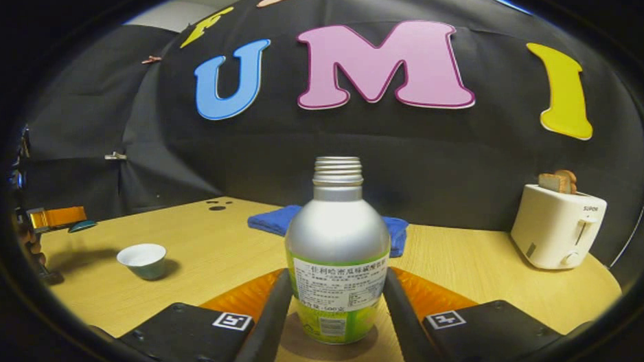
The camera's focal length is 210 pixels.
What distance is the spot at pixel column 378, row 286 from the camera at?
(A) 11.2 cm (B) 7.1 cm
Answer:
A
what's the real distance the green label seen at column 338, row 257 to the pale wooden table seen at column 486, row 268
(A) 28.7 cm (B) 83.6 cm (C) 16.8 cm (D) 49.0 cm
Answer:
A
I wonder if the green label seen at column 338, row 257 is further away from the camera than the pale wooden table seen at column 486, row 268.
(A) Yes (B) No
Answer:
B
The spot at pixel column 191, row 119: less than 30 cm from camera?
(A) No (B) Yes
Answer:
A
